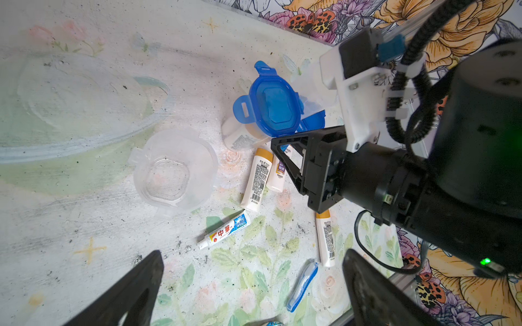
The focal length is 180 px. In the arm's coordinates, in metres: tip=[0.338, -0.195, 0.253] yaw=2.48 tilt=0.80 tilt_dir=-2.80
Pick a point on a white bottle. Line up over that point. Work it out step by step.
White bottle: at (261, 164)
Spot straight below the gripper: (185, 215)
Error right in the picture ≈ 0.137 m
Error up in the picture ≈ 0.086 m
Picture right, in the arm's axes = (cos(yaw), sin(yaw)) = (cos(2.48), sin(2.48)) = (-0.789, 0.614)
Picture up, in the arm's axes = (-sin(yaw), cos(yaw)) = (-0.614, -0.789)
Move = error right * picture right + error up * picture up = 0.137 * (-0.789, 0.614) + 0.086 * (-0.614, -0.789) = (-0.161, 0.016) m
New position = tip + move = (0.338, -0.195) + (-0.161, 0.016) = (0.177, -0.179) m
Length of the move = sqrt((-0.161)^2 + 0.016^2) = 0.162 m
Lined up before the move (within 0.02 m)? 0.162 >= 0.02, so no
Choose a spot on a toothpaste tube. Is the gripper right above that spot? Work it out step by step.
Toothpaste tube: at (240, 222)
Spot straight below the gripper: (185, 215)
Error right in the picture ≈ 0.096 m
Error up in the picture ≈ -0.017 m
Picture right, in the arm's axes = (cos(yaw), sin(yaw)) = (cos(2.48), sin(2.48)) = (-0.789, 0.614)
Picture up, in the arm's axes = (-sin(yaw), cos(yaw)) = (-0.614, -0.789)
Move = error right * picture right + error up * picture up = 0.096 * (-0.789, 0.614) + (-0.017) * (-0.614, -0.789) = (-0.065, 0.072) m
New position = tip + move = (0.338, -0.195) + (-0.065, 0.072) = (0.273, -0.123) m
Length of the move = sqrt((-0.065)^2 + 0.072^2) = 0.097 m
Lined up (within 0.02 m)? 0.097 >= 0.02, so no
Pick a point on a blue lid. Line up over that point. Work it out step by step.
Blue lid: at (270, 106)
Spot straight below the gripper: (185, 215)
Error right in the picture ≈ 0.082 m
Error up in the picture ≈ 0.141 m
Picture right, in the arm's axes = (cos(yaw), sin(yaw)) = (cos(2.48), sin(2.48)) = (-0.789, 0.614)
Picture up, in the arm's axes = (-sin(yaw), cos(yaw)) = (-0.614, -0.789)
Move = error right * picture right + error up * picture up = 0.082 * (-0.789, 0.614) + 0.141 * (-0.614, -0.789) = (-0.151, -0.061) m
New position = tip + move = (0.338, -0.195) + (-0.151, -0.061) = (0.187, -0.256) m
Length of the move = sqrt((-0.151)^2 + (-0.061)^2) = 0.163 m
Lined up before the move (within 0.02 m)? 0.163 >= 0.02, so no
